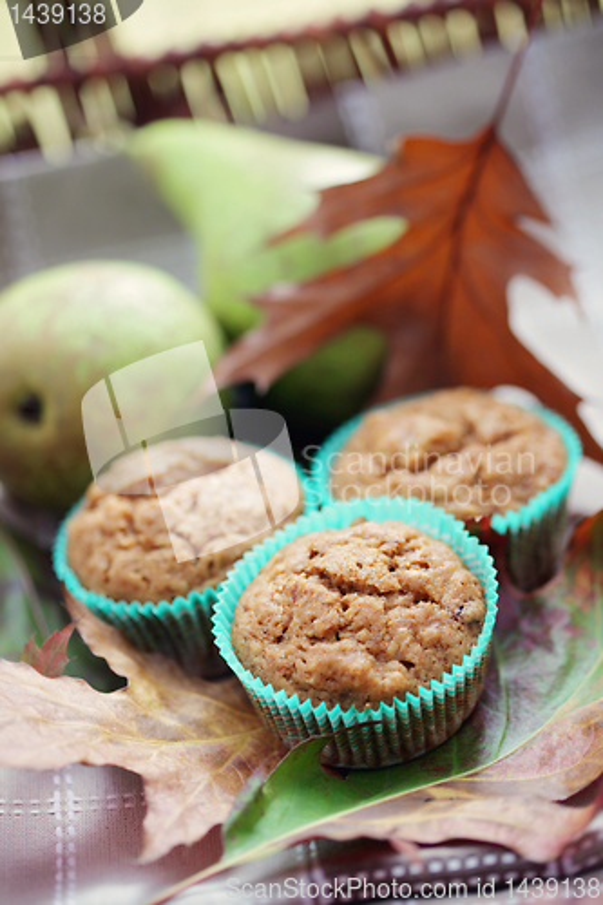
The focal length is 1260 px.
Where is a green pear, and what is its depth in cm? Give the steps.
Position in the image: (243, 228)
Endpoints: (203, 123), (359, 406)
Size in the image = sqrt((359 - 203)^2 + (406 - 123)^2) = 323 px
Real size ≈ 10.4 cm
Distance = focal length * real size / size in the image = 1260 * 10.4 / 323 = 40.6 cm
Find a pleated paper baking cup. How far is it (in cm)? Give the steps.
Position in the image: (388, 719)
Endpoints: (363, 766), (377, 498)
Size in the image = sqrt((377 - 363)^2 + (766 - 498)^2) = 268 px
Real size ≈ 6.0 cm
Distance = focal length * real size / size in the image = 1260 * 6.0 / 268 = 28.2 cm
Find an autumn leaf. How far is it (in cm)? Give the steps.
Position in the image: (422, 279)
Endpoints: (216, 370), (545, 221)
Size in the image = sqrt((545 - 216)^2 + (370 - 221)^2) = 361 px
Real size ≈ 10.8 cm
Distance = focal length * real size / size in the image = 1260 * 10.8 / 361 = 37.7 cm
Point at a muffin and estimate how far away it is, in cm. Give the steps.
Position in the image: (363, 628)
Endpoints: (225, 657), (493, 600)
Size in the image = sqrt((493 - 225)^2 + (657 - 600)^2) = 274 px
Real size ≈ 6.2 cm
Distance = focal length * real size / size in the image = 1260 * 6.2 / 274 = 28.5 cm
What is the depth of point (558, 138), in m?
0.48
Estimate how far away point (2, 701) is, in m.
0.27
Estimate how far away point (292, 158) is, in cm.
42.4
